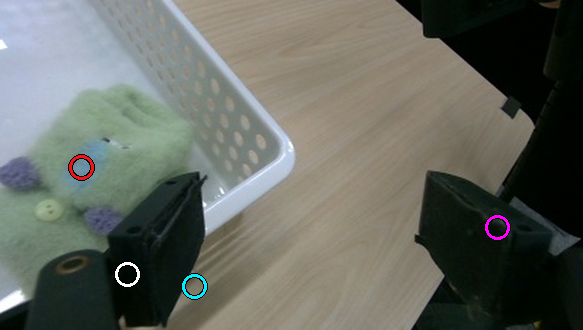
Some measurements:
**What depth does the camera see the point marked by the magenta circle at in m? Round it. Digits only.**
0.06

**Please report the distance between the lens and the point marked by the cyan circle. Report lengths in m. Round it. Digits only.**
0.18

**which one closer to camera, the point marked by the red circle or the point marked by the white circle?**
point marked by the white circle

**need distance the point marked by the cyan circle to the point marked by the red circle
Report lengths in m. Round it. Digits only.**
0.09

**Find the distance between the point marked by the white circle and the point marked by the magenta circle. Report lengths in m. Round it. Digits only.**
0.08

